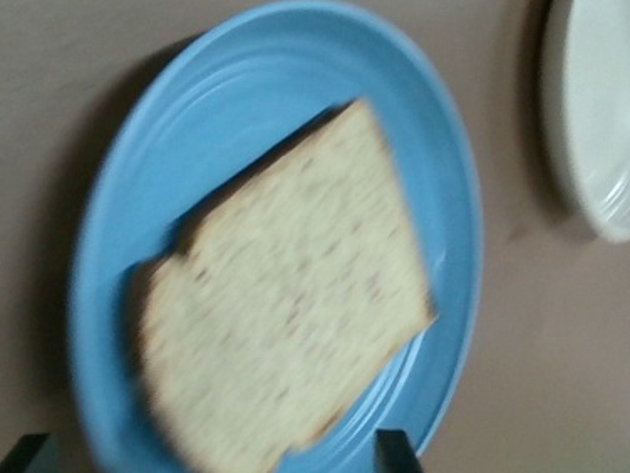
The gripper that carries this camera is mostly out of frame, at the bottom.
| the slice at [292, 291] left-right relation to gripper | right |
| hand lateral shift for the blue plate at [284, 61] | 0.8 inches to the right |
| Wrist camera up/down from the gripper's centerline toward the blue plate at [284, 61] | up |
